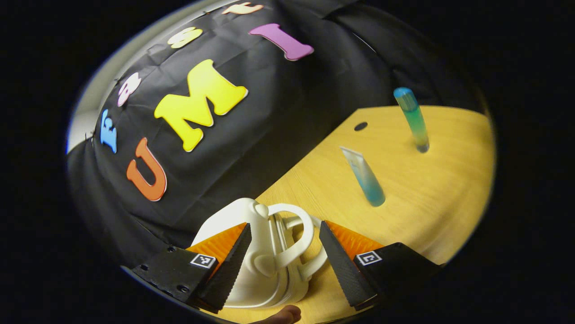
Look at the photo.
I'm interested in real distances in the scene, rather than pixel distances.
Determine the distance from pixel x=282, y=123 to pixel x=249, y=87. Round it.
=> 19 cm
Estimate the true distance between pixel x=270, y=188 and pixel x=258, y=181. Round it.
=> 5 cm
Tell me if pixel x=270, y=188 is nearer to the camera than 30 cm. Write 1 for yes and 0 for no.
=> 0
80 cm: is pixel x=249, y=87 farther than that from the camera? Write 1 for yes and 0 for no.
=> 0
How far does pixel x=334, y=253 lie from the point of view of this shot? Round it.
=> 8 cm
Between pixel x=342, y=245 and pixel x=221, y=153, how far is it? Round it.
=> 48 cm
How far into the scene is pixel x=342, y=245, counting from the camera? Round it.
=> 8 cm
